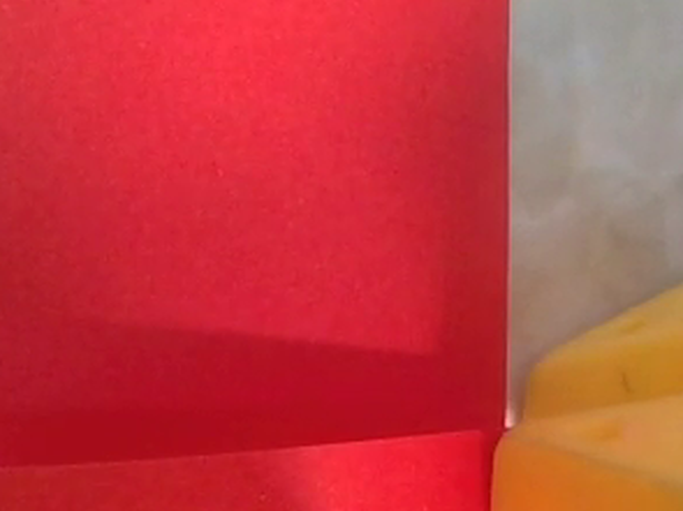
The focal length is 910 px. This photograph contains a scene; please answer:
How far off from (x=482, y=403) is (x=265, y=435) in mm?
31

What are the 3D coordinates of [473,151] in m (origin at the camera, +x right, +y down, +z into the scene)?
(0.017, -0.013, 0.119)

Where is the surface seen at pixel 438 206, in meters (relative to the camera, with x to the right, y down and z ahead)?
(0.012, -0.006, 0.116)

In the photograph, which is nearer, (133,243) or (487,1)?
(133,243)

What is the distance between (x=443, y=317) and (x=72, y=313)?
0.05 m

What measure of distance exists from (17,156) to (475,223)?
0.06 m

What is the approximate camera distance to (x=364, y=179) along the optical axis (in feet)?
0.36

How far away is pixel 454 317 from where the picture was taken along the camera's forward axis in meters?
0.12

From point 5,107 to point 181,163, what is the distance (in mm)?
19

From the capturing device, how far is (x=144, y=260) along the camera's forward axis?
0.10 metres

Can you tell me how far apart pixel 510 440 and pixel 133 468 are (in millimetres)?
46

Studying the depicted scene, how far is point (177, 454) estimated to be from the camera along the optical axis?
0.326 feet

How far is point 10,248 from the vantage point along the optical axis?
0.296ft

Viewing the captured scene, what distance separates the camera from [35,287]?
9.2 cm

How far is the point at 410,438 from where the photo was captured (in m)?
0.11

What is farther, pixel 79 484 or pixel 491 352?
pixel 491 352

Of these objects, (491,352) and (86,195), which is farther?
(491,352)

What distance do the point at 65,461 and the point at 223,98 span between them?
4.2 centimetres

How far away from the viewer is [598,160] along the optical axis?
13.1 centimetres

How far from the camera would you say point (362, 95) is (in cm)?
11.0

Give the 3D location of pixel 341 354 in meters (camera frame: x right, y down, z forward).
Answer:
(0.000, 0.012, 0.110)
